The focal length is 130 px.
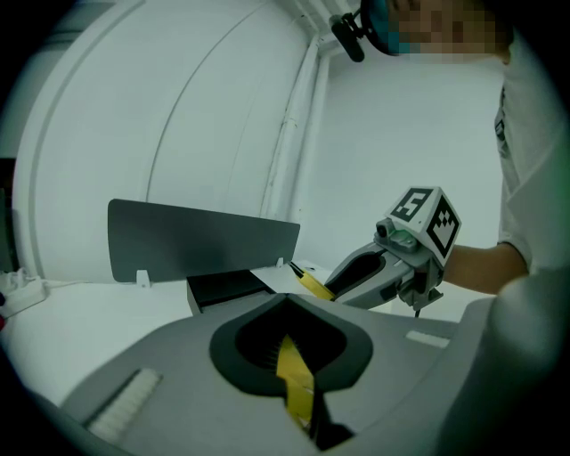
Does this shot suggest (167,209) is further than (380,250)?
Yes

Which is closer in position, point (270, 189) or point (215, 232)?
point (215, 232)

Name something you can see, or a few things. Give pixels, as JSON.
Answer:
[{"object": "thin yellow strip", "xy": [293, 382]}]

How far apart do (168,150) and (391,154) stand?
111.0 centimetres

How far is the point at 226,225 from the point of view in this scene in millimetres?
447

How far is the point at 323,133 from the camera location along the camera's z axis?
87.4 centimetres

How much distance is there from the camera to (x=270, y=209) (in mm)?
641

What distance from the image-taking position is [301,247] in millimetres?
963

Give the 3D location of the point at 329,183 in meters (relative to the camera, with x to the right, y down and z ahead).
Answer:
(0.294, -0.302, 0.853)

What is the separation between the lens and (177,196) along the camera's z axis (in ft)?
1.315

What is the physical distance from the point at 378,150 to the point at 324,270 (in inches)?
33.33

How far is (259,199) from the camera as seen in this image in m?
0.683

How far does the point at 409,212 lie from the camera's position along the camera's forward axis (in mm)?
130

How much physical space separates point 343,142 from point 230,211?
0.857m

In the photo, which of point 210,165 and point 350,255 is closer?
point 350,255

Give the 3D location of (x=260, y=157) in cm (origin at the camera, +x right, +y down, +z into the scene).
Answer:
(-12.4, -35.6, 62.3)

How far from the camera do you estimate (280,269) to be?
693mm

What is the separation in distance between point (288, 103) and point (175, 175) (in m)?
0.743
